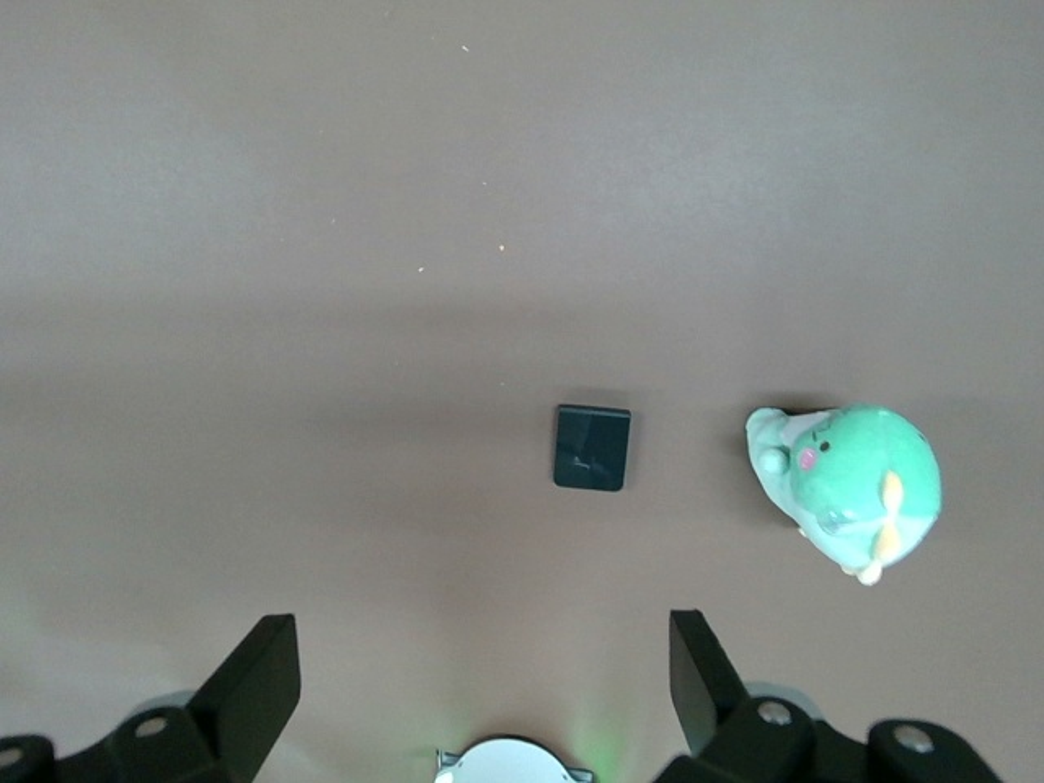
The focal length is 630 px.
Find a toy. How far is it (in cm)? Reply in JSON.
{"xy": [853, 472], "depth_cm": 44.6}
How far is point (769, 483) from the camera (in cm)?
56.2
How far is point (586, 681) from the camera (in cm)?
71.4
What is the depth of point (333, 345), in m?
0.650
